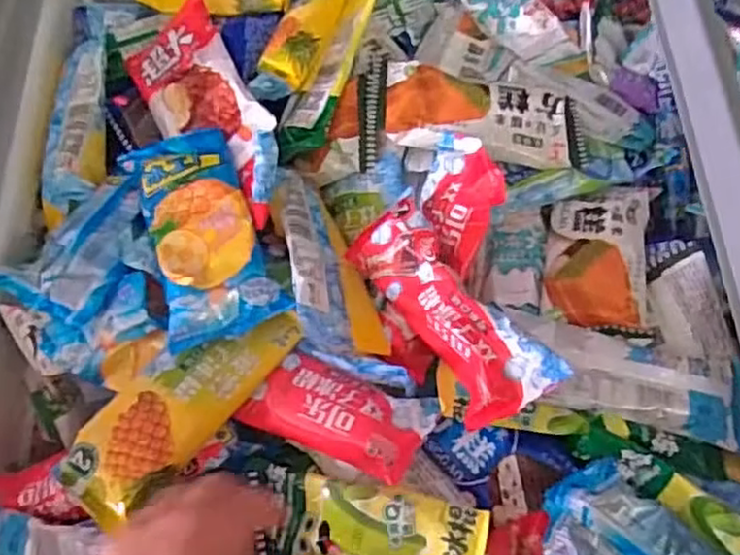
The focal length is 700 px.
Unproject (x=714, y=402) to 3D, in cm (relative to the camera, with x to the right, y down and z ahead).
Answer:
(23.1, 8.4, 47.0)

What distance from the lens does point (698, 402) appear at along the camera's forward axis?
18.52 inches

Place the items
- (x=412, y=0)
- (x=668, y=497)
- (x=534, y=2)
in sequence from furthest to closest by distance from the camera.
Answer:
(x=412, y=0) → (x=534, y=2) → (x=668, y=497)

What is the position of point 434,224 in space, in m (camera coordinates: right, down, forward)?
(0.049, -0.040, 0.529)

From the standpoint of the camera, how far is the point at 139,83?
64.5 cm

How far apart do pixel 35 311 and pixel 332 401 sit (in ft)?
0.800

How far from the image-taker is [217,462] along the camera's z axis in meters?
0.497

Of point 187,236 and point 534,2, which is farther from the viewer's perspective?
point 534,2

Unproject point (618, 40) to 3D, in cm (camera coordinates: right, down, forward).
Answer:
(22.7, -21.7, 64.0)

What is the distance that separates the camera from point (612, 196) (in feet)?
1.872

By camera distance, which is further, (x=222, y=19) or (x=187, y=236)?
(x=222, y=19)

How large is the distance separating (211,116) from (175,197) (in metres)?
0.087

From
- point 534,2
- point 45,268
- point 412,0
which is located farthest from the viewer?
point 412,0

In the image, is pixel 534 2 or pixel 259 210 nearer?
pixel 259 210

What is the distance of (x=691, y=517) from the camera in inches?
17.77

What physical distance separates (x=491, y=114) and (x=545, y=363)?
218 millimetres

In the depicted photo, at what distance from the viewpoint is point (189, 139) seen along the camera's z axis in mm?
578

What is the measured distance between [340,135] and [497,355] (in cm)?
23.7

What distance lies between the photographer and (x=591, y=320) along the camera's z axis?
0.497 metres

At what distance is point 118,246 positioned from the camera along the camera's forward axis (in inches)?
21.37

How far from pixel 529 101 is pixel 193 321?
0.317 meters

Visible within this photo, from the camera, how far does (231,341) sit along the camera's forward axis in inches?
19.76
